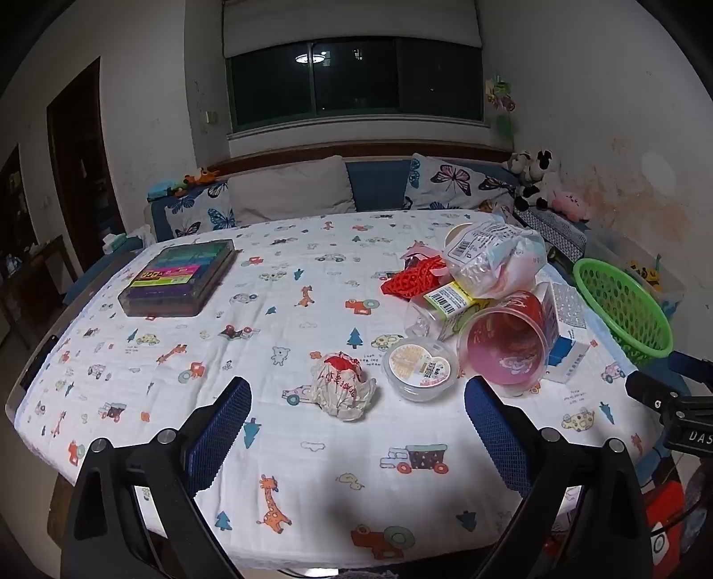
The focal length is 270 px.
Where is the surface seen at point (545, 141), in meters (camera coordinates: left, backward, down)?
(-1.101, -1.095, -0.937)

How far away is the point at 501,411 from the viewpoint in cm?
7.9

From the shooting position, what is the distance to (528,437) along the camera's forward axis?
0.07 metres

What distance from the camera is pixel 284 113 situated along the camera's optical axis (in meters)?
1.72

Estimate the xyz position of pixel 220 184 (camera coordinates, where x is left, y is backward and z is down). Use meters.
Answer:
(0.694, -1.198, -0.613)

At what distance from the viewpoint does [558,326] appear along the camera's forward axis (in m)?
0.22

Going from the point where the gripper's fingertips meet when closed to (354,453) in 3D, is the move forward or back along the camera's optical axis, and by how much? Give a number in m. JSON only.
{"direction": "forward", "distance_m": 0.074}

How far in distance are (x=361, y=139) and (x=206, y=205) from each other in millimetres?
1204

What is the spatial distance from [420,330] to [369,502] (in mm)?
198

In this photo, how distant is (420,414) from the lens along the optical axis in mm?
230

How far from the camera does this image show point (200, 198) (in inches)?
46.91

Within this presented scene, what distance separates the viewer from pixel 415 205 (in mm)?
1245

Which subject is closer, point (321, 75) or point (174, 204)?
point (174, 204)

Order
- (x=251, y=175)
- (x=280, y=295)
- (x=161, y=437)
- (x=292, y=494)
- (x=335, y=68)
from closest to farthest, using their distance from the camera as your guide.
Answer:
(x=161, y=437) → (x=292, y=494) → (x=280, y=295) → (x=251, y=175) → (x=335, y=68)

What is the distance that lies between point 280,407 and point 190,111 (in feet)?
5.78

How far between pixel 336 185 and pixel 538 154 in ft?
3.55

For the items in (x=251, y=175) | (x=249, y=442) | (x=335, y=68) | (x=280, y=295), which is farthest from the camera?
(x=335, y=68)

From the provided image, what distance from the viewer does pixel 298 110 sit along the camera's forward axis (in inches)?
67.47

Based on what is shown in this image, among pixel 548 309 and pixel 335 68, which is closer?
pixel 548 309

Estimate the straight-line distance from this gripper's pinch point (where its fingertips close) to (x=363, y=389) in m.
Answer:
0.10

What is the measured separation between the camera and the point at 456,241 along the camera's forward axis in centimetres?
31.4

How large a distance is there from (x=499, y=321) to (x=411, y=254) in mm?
161

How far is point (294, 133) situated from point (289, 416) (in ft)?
6.71

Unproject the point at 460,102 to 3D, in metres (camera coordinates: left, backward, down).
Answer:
(-0.841, -1.652, -1.616)

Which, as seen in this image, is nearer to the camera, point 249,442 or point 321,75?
point 249,442

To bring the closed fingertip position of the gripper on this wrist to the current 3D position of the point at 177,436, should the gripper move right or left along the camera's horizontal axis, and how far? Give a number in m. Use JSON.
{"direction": "left", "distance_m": 0.054}

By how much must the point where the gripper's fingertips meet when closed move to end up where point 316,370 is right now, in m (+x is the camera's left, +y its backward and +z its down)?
(0.034, -0.100, 0.023)
